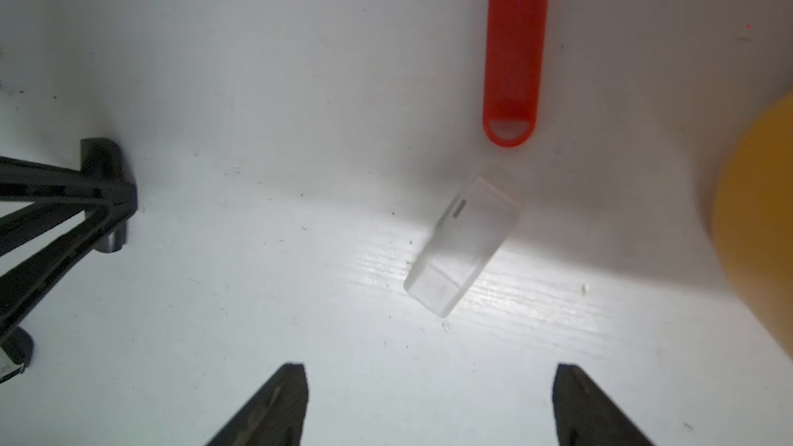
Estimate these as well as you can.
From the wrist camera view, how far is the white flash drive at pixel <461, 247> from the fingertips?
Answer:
around 1.8 in
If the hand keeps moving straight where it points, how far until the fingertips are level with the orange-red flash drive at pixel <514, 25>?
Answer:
around 2.0 in
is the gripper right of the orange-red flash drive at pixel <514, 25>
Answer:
no
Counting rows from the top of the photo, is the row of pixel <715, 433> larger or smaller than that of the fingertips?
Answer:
larger
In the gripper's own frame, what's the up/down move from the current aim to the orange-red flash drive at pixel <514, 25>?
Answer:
up by 3.2 in
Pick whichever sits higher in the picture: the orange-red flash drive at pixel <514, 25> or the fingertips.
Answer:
the orange-red flash drive at pixel <514, 25>
